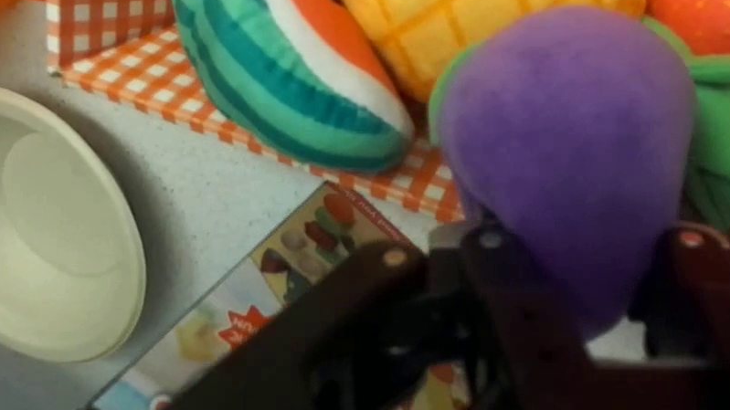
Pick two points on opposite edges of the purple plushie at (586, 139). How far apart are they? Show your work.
Physical size ≈ 5.2 cm
Opposite edges: (502, 223), (677, 51)
Apparent size = sqrt((677 - 502)^2 + (223 - 51)^2) = 245 px
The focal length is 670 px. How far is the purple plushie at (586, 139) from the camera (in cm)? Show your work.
Distance from the camera = focal length * physical size / apparent size = 670 * 5.2 / 245 = 14.2 cm
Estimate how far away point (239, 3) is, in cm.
19.5
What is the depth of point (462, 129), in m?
0.142
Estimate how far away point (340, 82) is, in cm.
19.5
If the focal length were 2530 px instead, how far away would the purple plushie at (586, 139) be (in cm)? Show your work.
Distance from the camera = focal length * physical size / apparent size = 2530 * 5.2 / 245 = 53.7 cm
